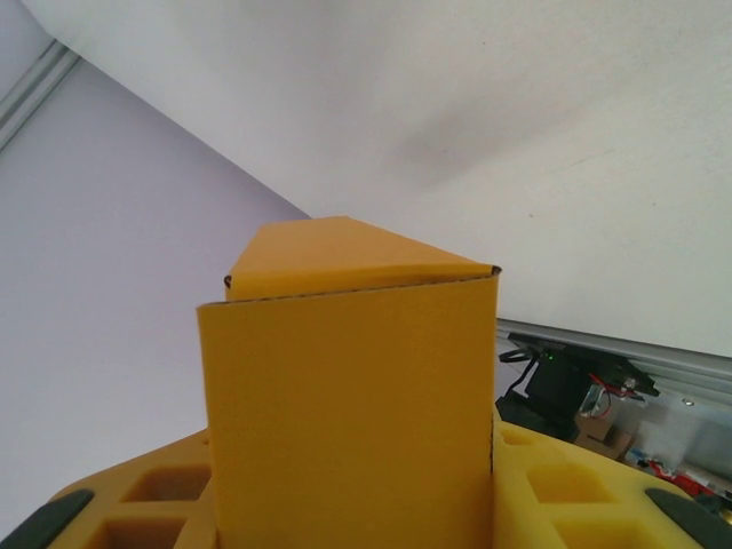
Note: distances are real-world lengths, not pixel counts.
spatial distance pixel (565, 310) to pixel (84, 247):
0.618 metres.
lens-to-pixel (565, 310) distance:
0.412 metres.
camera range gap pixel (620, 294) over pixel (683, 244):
0.092 metres.
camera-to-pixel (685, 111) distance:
0.154 metres.
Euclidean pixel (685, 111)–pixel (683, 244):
0.091 metres.
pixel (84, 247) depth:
0.617 metres.
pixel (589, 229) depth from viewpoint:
0.260 metres.
